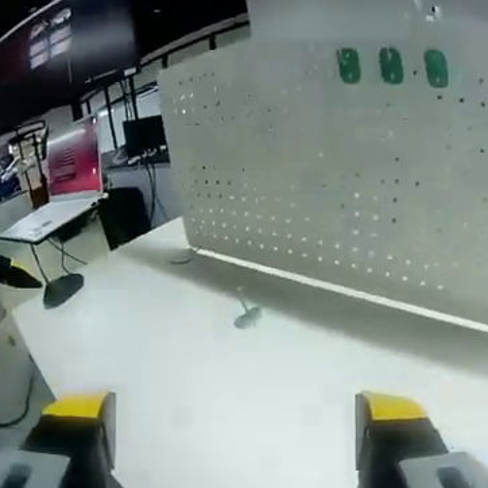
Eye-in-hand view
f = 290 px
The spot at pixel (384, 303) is 0 millimetres above the tabletop.
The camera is 254 millimetres above the tabletop.
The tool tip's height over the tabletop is 144 millimetres.
